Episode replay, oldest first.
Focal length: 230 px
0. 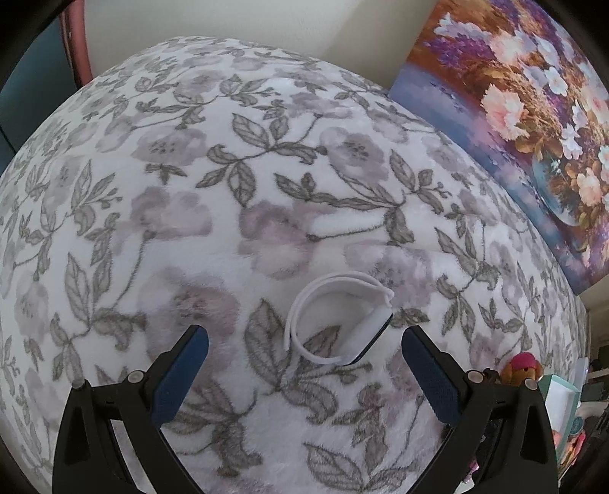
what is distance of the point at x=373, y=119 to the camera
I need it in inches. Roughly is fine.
9 in

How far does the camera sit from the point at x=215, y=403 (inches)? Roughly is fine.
4 in

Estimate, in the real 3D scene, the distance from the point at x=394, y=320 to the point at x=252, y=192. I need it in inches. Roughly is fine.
5 in

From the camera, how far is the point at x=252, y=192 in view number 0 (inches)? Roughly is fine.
6 in

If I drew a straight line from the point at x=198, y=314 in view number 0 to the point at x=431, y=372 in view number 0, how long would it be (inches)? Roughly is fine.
5 in

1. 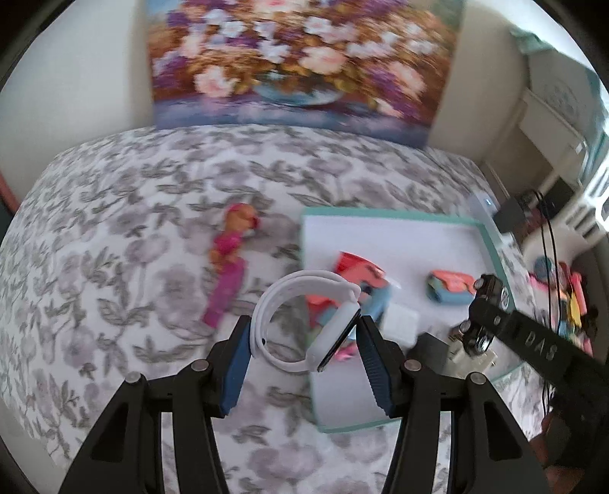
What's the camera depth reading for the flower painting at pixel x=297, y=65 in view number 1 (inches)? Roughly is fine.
12 in

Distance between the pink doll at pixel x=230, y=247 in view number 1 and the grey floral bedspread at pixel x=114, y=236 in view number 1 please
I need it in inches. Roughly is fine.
8 in

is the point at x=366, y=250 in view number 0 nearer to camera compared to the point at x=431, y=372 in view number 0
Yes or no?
No

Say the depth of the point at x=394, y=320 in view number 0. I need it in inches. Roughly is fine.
6 in

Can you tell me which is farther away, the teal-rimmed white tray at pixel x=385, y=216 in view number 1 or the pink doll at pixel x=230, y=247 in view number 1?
The teal-rimmed white tray

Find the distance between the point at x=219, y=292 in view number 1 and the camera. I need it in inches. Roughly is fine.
9 in

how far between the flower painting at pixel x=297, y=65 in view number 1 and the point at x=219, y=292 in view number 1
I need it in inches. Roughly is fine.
16 in

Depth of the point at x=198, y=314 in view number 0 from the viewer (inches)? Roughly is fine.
5 in

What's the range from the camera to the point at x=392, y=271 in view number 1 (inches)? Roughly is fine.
10 in

